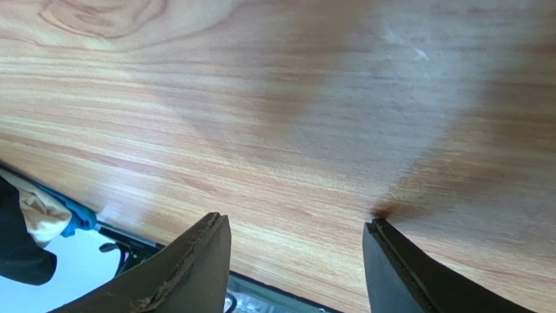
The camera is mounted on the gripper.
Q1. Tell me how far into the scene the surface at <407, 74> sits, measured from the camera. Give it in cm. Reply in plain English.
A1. The scene depth at the surface at <407, 74> is 7.4 cm.

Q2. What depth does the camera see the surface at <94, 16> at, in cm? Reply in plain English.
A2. The surface at <94, 16> sits 10.3 cm from the camera.

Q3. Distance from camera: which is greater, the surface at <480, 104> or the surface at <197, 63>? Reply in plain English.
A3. Of the surface at <480, 104> and the surface at <197, 63>, the camera is farther from the surface at <197, 63>.

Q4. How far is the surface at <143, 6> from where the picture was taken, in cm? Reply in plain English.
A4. Measured from the camera, the surface at <143, 6> is 9.0 cm away.

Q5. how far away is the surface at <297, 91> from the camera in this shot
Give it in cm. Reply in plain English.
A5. From the viewpoint of this photo, the surface at <297, 91> is 9.5 cm away.

